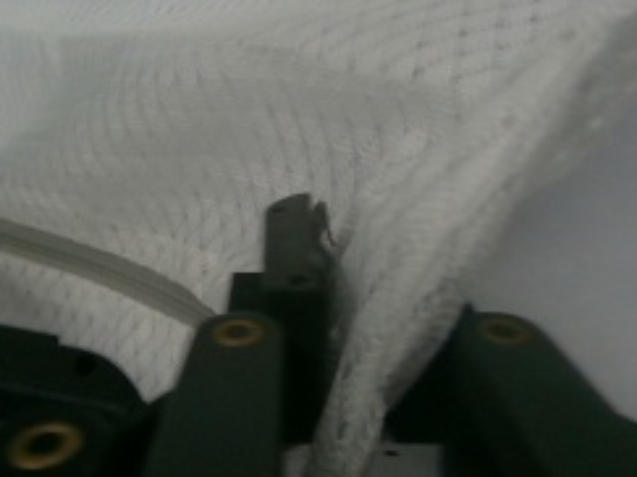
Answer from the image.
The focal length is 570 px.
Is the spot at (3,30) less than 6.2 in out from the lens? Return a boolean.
false
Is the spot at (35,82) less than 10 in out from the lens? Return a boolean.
true
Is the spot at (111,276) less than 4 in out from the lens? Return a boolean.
false
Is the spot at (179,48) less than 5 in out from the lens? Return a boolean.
false
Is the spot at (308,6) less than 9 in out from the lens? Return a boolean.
true
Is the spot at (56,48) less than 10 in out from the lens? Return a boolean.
true
